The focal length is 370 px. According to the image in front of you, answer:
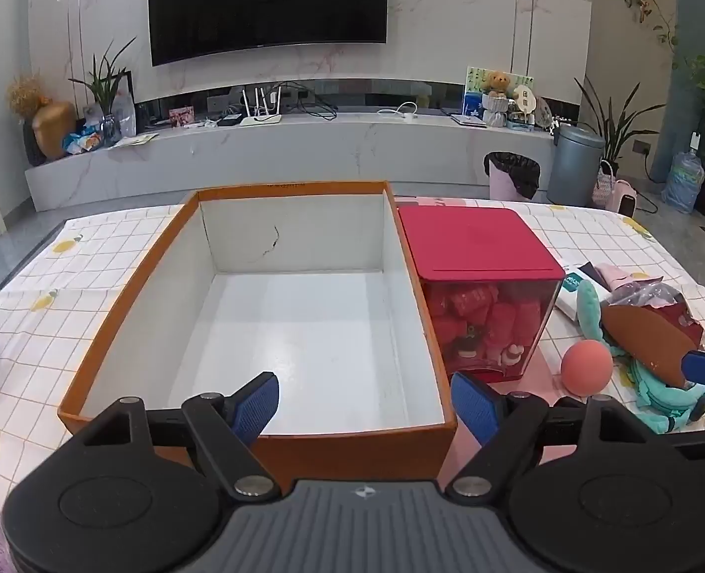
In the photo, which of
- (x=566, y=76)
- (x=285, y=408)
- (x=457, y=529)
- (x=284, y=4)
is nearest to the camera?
(x=457, y=529)

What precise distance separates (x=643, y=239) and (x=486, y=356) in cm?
48.9

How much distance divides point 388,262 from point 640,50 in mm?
2425

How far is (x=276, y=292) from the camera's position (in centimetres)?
40.5

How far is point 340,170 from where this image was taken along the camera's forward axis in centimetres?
169.3

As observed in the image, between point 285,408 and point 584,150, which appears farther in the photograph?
point 584,150

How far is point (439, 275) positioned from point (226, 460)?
0.198m

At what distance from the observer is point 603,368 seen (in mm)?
271

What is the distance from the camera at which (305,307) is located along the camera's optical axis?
386 millimetres

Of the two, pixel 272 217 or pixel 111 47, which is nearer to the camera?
pixel 272 217

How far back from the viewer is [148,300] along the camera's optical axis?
0.867ft

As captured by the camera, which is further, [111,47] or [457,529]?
[111,47]

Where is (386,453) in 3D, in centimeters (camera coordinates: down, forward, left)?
(8.0, 16.5, -1.6)

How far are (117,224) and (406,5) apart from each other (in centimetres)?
164.8

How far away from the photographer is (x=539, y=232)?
0.525 meters

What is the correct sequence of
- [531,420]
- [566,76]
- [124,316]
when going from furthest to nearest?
[566,76], [124,316], [531,420]

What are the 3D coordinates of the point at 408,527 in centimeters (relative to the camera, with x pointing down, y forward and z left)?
(3.9, 5.1, -0.9)

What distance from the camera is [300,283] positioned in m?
0.417

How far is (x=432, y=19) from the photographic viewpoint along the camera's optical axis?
56.90 inches

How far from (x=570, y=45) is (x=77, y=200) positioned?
114.34 inches

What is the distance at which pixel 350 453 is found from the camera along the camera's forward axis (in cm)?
16.4

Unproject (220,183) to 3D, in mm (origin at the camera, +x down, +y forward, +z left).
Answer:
(-504, 1704, 652)

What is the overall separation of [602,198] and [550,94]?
0.648 m
